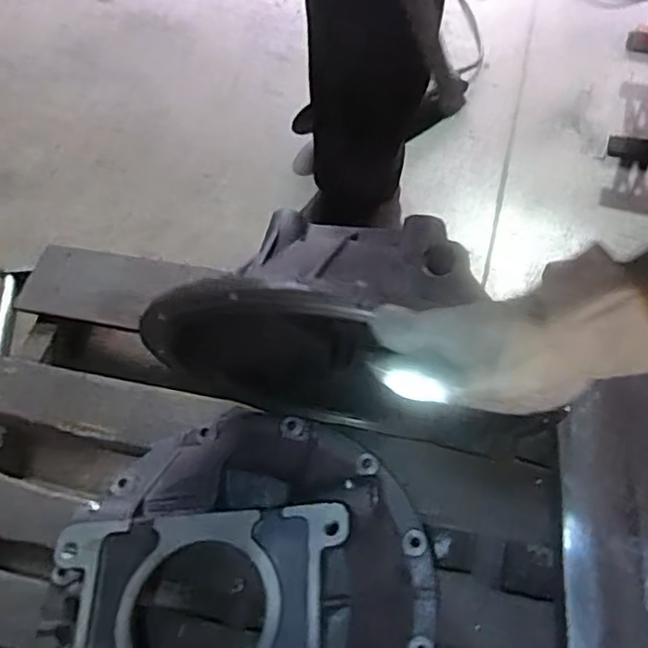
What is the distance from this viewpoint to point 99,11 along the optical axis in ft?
3.954

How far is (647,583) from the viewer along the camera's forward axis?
0.554 metres

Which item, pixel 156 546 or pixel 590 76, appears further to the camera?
pixel 590 76

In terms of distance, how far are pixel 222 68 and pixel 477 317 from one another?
2.990ft

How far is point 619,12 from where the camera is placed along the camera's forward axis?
1.035 metres

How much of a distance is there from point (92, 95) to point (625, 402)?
101.3 centimetres

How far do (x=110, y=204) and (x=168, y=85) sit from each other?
257 millimetres

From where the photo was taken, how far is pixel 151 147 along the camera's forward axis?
1064 mm

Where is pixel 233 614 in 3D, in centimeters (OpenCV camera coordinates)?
(-9.2, 32.1, 71.8)

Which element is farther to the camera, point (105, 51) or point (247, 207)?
point (105, 51)

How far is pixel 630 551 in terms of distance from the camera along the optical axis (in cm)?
56.8

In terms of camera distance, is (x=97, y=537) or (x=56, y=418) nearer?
(x=97, y=537)

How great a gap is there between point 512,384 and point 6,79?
1.111 m

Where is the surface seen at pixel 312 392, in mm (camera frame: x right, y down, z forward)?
(-8, 80, 734)

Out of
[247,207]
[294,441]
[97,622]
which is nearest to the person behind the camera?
[97,622]

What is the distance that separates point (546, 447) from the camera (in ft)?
2.293

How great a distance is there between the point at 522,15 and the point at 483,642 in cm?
103.2

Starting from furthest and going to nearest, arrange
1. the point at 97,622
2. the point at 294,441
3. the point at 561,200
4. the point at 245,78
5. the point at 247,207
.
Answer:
the point at 245,78 > the point at 247,207 > the point at 561,200 > the point at 294,441 > the point at 97,622

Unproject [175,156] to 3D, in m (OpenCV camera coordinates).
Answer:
(-0.235, -0.282, 1.047)

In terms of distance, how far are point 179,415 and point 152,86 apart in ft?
2.141

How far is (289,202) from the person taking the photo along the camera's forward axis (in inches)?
38.45

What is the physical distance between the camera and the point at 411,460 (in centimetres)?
70.7

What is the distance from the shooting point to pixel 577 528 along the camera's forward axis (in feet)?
1.923
